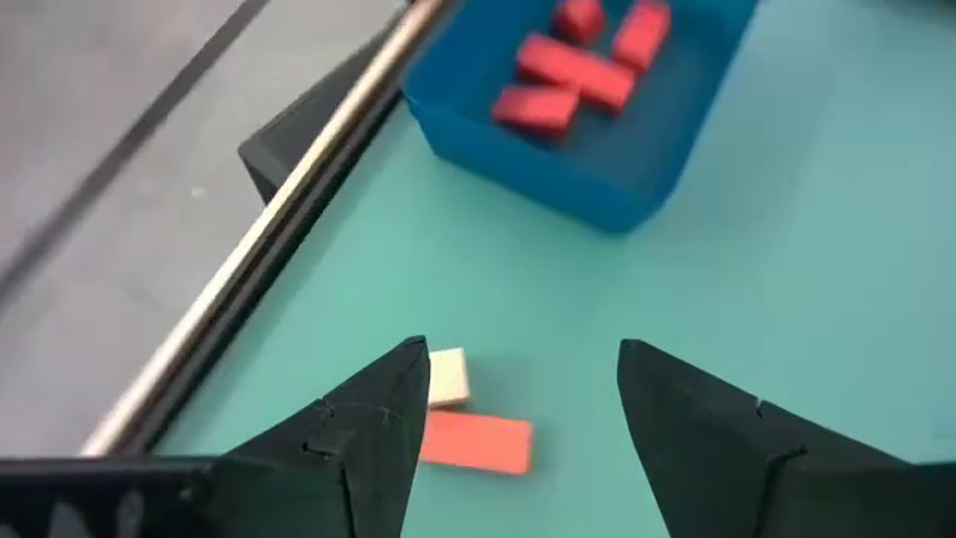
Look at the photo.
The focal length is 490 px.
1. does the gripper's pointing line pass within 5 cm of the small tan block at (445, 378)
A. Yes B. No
B
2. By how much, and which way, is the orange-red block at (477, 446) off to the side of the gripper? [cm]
Left by 1.4 cm.
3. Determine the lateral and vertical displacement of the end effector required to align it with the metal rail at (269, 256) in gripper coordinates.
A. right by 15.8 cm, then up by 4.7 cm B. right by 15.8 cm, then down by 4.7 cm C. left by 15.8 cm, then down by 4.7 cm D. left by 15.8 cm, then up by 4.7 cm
C
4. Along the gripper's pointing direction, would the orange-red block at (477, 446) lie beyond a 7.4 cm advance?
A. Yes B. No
A
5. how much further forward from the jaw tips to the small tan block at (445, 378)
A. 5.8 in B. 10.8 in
A
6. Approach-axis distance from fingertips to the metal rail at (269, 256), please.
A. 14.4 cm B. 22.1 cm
B
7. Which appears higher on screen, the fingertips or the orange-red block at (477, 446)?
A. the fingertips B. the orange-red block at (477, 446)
A
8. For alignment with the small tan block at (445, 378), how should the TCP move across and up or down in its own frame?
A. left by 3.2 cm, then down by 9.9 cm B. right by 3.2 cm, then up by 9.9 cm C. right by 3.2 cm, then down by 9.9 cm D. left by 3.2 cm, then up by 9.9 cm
A
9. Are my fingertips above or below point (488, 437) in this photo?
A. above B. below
A
